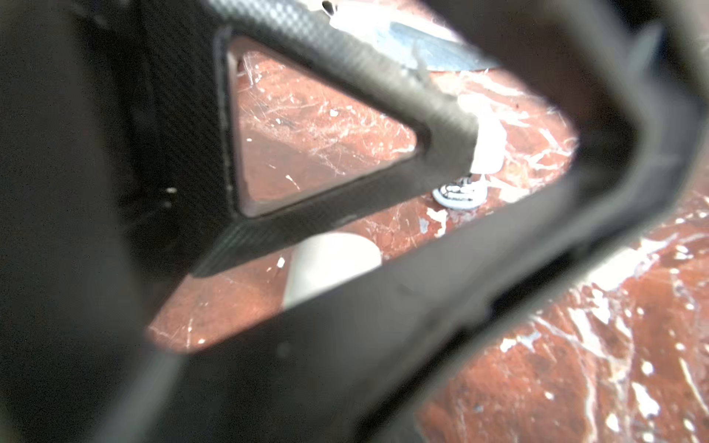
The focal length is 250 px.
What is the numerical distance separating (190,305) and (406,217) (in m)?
0.12

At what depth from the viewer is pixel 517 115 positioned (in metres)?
0.17

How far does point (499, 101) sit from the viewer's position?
0.580 feet

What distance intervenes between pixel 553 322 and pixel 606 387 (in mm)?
25

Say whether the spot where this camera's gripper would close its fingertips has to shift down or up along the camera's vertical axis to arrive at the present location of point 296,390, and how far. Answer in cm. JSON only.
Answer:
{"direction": "up", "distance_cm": 3.7}

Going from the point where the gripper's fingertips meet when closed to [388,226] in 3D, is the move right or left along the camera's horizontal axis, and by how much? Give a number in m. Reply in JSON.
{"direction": "right", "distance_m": 0.025}

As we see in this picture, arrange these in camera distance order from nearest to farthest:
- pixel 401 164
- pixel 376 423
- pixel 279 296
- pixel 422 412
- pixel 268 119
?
pixel 376 423 → pixel 401 164 → pixel 422 412 → pixel 279 296 → pixel 268 119

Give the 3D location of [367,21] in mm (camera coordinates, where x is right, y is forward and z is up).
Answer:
(18, 206, 156)

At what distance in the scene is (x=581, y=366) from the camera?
0.325 ft

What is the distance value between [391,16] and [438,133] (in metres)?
0.20

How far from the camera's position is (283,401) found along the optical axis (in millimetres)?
21

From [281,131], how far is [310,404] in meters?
0.18

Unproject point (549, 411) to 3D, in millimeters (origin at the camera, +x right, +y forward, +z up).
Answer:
(76, 93, -66)

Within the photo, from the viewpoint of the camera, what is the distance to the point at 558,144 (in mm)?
153

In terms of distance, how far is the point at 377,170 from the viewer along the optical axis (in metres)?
0.06

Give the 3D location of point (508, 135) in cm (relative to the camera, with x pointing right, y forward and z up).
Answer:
(10.4, 15.9, 5.3)

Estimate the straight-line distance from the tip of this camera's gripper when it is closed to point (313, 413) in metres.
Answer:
0.08

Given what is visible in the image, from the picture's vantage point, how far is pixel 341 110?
0.19 metres

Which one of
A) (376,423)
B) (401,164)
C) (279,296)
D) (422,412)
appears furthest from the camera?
(279,296)

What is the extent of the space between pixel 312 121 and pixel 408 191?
0.460ft

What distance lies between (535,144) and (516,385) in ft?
0.43

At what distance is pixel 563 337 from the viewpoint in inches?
4.09

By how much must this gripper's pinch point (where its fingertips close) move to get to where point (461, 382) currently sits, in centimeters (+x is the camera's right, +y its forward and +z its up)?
(4.7, 0.5, -0.9)

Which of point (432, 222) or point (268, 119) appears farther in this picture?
point (268, 119)

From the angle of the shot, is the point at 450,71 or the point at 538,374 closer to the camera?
the point at 538,374

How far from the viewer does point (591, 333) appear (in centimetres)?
10.4
